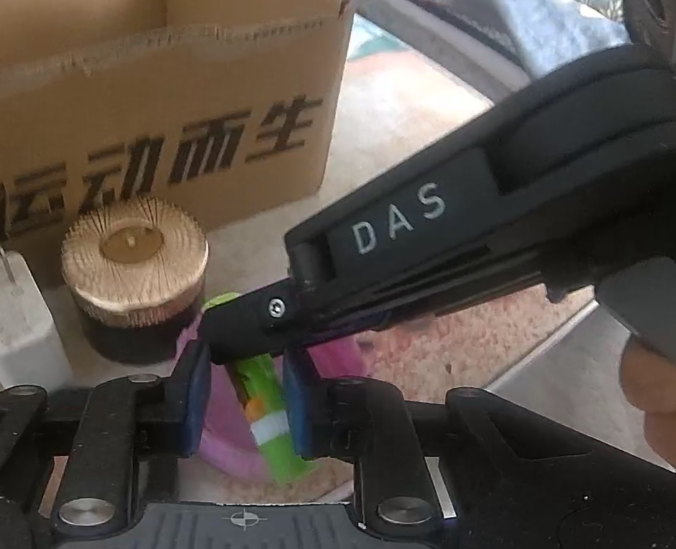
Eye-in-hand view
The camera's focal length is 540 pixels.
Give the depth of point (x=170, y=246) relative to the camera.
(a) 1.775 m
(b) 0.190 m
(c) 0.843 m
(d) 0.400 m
(b)
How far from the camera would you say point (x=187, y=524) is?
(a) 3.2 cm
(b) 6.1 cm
(b)
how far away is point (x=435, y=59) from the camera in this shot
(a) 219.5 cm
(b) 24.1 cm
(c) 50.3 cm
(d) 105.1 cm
(c)
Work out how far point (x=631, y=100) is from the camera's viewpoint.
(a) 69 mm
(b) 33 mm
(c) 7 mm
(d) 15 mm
(a)
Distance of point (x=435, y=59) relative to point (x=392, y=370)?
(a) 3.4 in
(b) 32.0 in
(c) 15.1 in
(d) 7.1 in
(c)
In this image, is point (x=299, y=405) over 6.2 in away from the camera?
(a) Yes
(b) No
(b)
